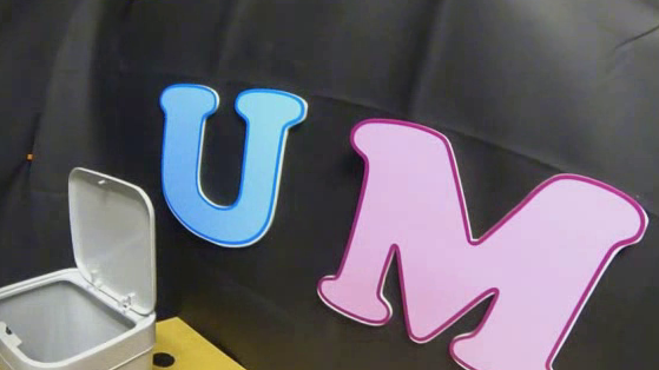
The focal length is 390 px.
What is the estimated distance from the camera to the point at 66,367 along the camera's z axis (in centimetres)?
28.7

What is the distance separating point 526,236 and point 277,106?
380mm

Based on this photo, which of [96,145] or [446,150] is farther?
[96,145]

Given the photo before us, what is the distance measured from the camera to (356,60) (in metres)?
0.471

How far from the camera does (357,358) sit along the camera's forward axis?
1.699 ft

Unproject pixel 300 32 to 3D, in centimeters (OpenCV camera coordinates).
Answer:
(-4.0, -25.4, 51.1)

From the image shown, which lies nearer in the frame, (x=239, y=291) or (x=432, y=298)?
(x=432, y=298)

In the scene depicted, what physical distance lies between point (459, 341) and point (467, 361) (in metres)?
0.036

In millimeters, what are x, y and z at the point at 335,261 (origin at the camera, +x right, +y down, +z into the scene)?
(8, 119, 517)

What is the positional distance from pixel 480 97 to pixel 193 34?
511 millimetres

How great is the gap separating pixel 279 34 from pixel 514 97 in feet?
1.115

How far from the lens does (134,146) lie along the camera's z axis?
2.537 feet

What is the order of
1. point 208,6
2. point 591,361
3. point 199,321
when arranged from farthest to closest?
point 199,321 → point 208,6 → point 591,361

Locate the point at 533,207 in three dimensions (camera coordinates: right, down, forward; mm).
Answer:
(219, 17, 369)

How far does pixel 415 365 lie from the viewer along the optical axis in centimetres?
46.3

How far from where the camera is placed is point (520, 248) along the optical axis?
0.378 m

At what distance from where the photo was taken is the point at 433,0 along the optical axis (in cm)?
40.6

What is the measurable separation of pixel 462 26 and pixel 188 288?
2.425 feet

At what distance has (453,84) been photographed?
40.7cm

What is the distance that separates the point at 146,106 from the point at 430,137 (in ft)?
1.951

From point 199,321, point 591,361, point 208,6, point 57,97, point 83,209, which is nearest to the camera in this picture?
point 591,361

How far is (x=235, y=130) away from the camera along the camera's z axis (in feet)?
1.931

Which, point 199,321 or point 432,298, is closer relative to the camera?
point 432,298
